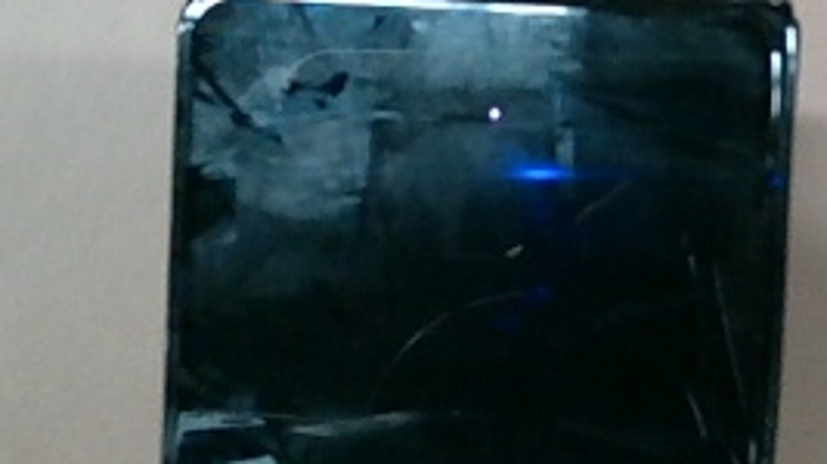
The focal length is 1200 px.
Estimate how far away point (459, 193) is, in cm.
13.8
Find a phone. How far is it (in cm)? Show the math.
Location: (481, 276)
Edge pixels: (164, 425), (774, 449)
Span in pixels = √((774 - 164)² + (449 - 425)²) = 610 px
True span ≈ 7.1 cm
Distance = focal length × true span / span in pixels = 1200 × 7.1 / 610 = 14.0 cm
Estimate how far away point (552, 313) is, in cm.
13.8
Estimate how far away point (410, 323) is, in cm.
13.9
